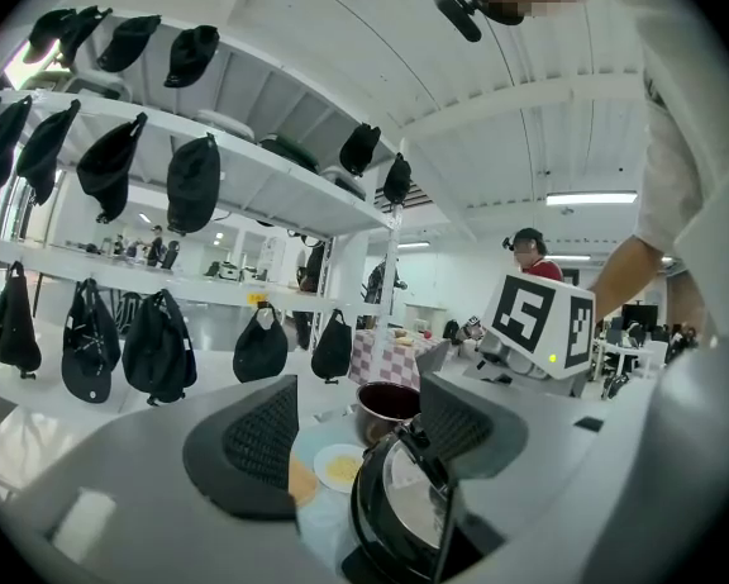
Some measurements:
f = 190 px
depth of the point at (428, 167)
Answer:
About 2.13 m from the camera.
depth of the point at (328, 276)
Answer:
About 1.33 m from the camera.
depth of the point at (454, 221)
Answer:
About 3.11 m from the camera.
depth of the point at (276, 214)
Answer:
About 0.98 m from the camera.
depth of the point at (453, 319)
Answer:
About 4.01 m from the camera.
